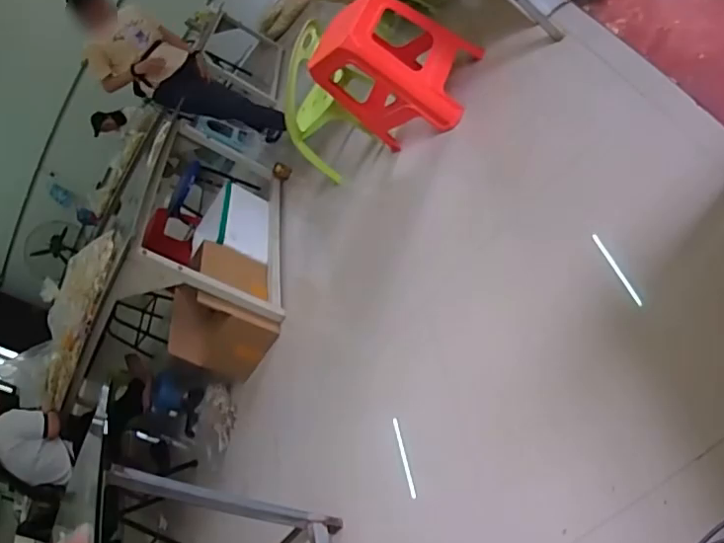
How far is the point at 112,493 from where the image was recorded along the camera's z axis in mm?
2300

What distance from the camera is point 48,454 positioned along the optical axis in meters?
2.277

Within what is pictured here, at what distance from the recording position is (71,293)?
2.748 metres

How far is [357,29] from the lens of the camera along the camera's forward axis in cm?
183.7

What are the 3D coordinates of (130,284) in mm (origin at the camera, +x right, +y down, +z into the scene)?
(-916, 24, 2264)

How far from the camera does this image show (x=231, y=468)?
2.455 meters

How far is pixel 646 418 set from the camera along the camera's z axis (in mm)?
986

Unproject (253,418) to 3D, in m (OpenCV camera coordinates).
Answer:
(-0.457, 0.576, 2.413)

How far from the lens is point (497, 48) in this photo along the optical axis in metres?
2.011

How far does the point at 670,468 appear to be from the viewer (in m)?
0.900

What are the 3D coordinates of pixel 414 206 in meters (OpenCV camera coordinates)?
(0.171, -0.216, 2.011)

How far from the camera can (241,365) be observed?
257.2cm
